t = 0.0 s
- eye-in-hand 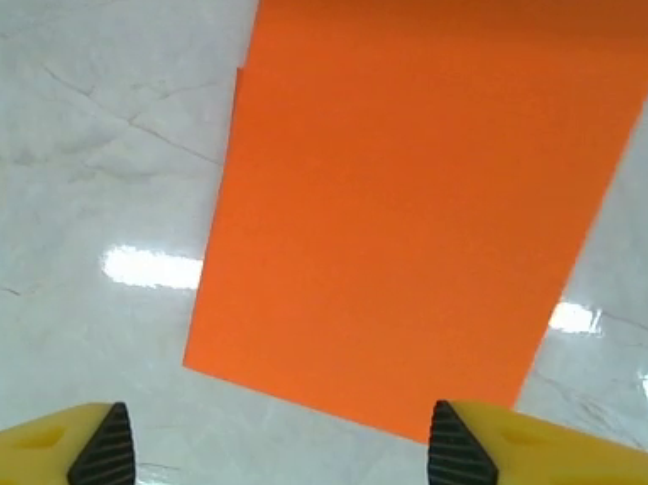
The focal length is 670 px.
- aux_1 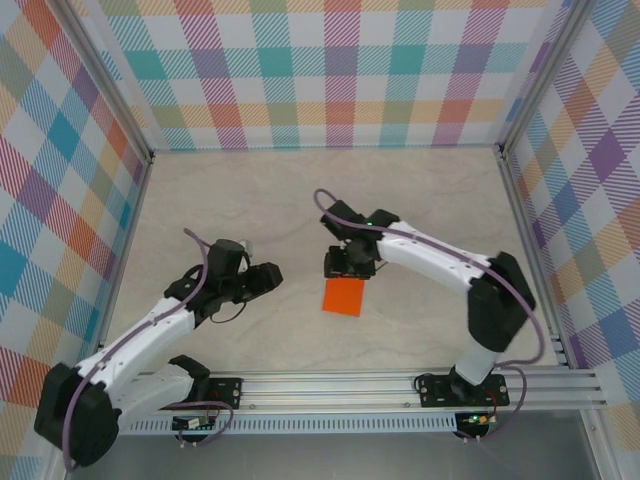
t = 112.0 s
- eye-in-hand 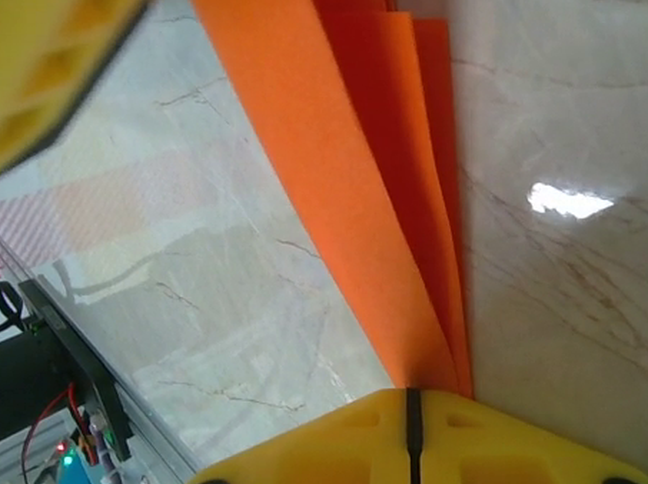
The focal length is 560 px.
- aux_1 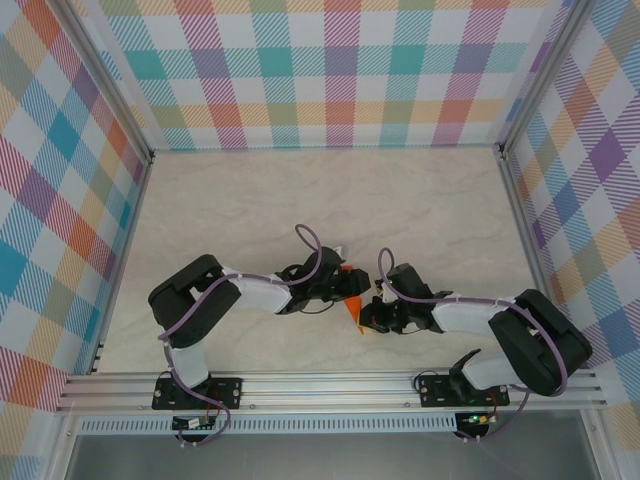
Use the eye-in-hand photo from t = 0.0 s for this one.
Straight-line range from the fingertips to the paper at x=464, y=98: 11 centimetres.
